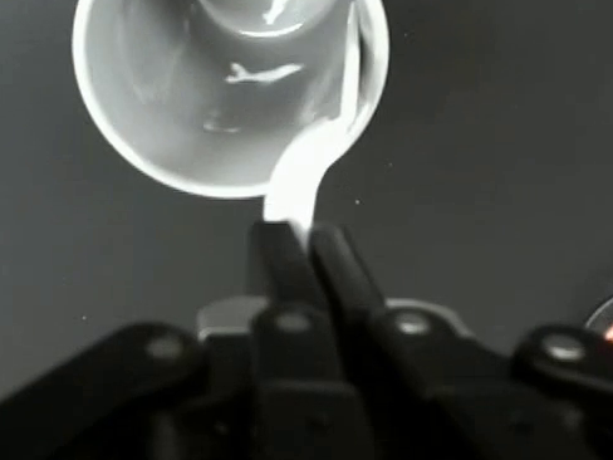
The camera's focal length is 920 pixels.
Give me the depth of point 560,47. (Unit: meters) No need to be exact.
0.37 m
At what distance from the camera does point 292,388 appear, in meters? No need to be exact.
0.11 m
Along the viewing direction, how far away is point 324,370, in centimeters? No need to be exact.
12 cm
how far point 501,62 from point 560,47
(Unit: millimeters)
21 mm
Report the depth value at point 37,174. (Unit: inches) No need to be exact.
16 in
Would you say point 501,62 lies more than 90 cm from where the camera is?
no
